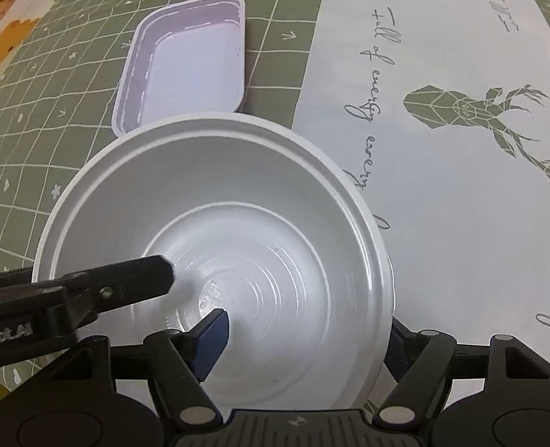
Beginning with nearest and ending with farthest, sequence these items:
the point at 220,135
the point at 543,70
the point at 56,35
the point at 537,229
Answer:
the point at 220,135 < the point at 537,229 < the point at 543,70 < the point at 56,35

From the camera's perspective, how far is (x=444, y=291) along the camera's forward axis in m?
0.21

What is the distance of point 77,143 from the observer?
0.973 ft

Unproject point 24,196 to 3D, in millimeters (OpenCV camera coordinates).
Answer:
(-271, -32, 290)

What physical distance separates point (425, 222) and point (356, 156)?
72mm

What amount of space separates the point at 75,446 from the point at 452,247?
23.8cm

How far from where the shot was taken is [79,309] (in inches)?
3.98

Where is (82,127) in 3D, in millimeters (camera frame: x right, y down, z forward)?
(-203, -101, 303)

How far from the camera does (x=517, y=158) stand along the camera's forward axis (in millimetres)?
226

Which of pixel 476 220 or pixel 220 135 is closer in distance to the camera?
pixel 220 135

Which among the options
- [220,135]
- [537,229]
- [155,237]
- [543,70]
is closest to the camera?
[220,135]

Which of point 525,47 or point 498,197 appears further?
point 525,47

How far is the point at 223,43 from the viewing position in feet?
1.00

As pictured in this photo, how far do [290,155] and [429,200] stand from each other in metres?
0.15

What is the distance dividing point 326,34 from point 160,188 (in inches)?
10.02

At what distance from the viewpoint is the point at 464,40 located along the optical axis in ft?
0.90

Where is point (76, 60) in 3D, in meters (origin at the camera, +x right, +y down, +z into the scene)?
(-0.262, -0.214, 0.350)

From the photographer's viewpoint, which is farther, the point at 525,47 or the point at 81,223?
the point at 525,47

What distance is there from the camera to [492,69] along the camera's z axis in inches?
10.18

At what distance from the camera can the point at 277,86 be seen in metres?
0.28

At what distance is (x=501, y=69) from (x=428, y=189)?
0.17 meters

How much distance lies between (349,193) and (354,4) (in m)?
0.30

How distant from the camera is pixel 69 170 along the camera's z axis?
0.942ft
